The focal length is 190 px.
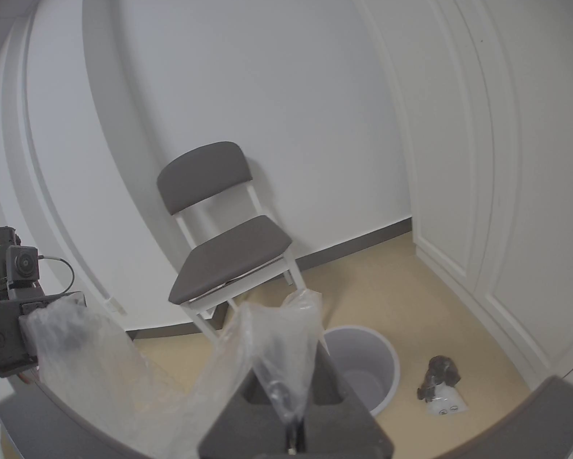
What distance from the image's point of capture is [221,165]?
0.72 m

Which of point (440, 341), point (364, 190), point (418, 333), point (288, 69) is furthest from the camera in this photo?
point (364, 190)

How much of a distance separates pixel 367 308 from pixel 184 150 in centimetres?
108.8

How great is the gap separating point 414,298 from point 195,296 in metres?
0.79

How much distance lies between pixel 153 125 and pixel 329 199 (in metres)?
0.97

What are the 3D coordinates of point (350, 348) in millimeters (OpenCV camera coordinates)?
(172, 317, 433)

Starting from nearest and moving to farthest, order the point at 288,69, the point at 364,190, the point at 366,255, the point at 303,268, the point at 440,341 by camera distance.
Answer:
the point at 440,341 → the point at 288,69 → the point at 364,190 → the point at 366,255 → the point at 303,268

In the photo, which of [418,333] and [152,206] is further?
[152,206]

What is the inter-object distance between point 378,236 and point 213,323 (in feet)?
3.33

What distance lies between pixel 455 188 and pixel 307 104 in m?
0.67

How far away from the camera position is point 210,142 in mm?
794

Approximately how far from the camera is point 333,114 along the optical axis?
0.76 m

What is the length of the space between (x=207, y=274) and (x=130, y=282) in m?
0.64

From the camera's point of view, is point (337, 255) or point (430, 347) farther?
point (337, 255)

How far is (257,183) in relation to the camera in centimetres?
88.1

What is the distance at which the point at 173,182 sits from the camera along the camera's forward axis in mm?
679

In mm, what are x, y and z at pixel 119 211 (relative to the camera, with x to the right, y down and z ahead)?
(-689, -79, 614)

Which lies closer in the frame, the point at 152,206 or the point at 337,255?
the point at 152,206

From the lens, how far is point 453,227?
18.93 inches

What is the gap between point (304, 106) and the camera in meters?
0.74

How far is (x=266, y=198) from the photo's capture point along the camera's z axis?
2.996 feet

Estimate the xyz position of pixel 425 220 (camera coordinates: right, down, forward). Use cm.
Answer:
(55.9, -3.7, 64.4)

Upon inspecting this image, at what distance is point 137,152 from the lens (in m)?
0.68
